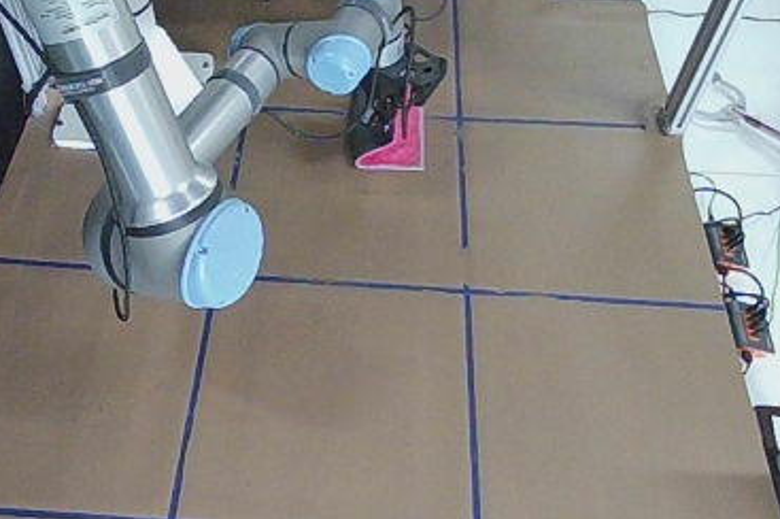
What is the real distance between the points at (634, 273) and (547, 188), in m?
0.213
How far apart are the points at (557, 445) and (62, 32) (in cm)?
80.9
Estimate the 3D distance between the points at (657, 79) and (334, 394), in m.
0.939
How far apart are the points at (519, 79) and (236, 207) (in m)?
0.927
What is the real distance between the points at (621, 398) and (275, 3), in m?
1.083
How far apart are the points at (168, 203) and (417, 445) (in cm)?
51.4
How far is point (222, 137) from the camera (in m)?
1.014
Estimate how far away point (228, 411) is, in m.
1.115
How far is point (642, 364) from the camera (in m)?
1.159
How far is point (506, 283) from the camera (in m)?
1.243
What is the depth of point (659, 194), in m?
1.351
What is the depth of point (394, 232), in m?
1.303
